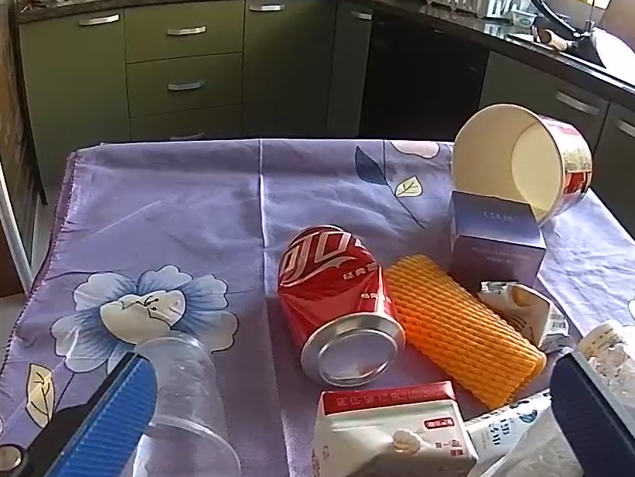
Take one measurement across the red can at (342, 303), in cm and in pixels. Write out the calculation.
Physical size: about 6.7 cm
Edge pixels: (288, 323), (385, 288)
Size in pixels = sqrt((385 - 288)^2 + (323 - 288)^2) = 103 px
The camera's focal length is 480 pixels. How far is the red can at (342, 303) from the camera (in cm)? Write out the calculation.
Depth = focal length * physical size / size in pixels = 480 * 6.7 / 103 = 31.2 cm
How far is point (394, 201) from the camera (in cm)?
50.9
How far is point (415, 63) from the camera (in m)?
1.488
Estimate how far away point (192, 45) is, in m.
1.638
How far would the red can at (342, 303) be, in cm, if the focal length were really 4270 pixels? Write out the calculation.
Depth = focal length * physical size / size in pixels = 4270 * 6.7 / 103 = 277.8 cm
